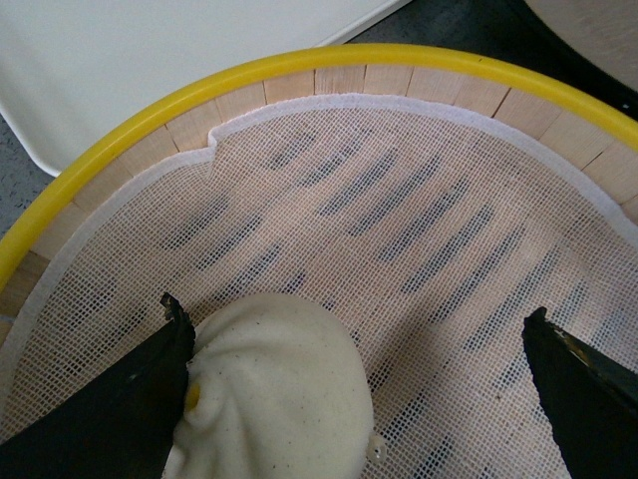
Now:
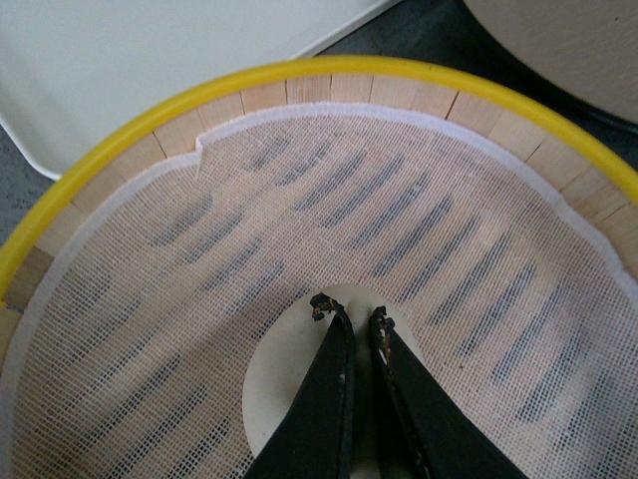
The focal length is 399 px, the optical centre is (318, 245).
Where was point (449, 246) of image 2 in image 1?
[486, 259]
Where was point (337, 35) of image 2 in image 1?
[364, 20]
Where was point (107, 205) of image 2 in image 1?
[109, 203]
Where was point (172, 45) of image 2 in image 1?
[187, 28]
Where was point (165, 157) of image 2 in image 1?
[178, 151]
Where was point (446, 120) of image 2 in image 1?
[491, 118]
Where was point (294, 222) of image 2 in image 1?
[315, 226]
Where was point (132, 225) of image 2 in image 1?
[136, 225]
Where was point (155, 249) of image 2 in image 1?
[160, 253]
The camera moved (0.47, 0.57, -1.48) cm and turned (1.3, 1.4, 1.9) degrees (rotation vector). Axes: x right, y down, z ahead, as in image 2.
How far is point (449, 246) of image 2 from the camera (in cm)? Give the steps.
Same point in image 1: (486, 259)
Lens distortion: small
Without the rotation = (486, 259) rotated by (-1.3, -1.4, -1.9) degrees = (475, 263)
Parallax in x = 475 - 449 = 26 px
Pixels from centre = 475 - 318 = 157 px
Depth = (focal length * move right - pixels from centre * move ahead) / parallax = (399 * 0.47 - 157 * (-1.48)) / 26 = (187.53 - (-232.36)) / 26 = 419.89 / 26 = 16.1 cm
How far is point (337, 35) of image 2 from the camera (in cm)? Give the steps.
Same point in image 1: (364, 20)
Lens distortion: small
Without the rotation = (364, 20) rotated by (-1.3, -1.4, -1.9) degrees = (346, 31)
Parallax in x = 346 - 337 = 9 px, too small to triangulate
Depth ≈ 23.0 cm
